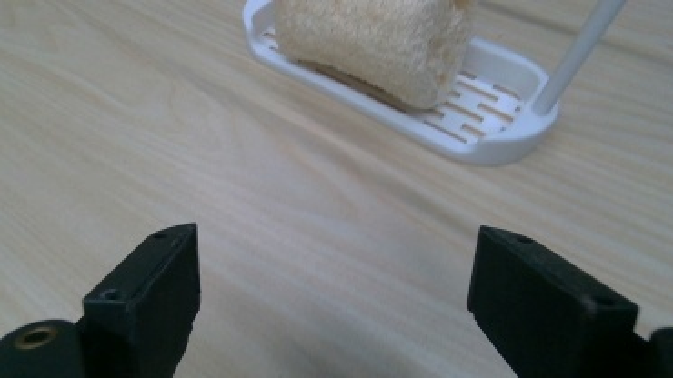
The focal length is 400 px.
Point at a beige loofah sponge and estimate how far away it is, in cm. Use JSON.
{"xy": [388, 40], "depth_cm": 15.4}
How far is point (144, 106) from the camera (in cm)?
19.9
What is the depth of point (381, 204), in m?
0.166
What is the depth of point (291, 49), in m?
0.190
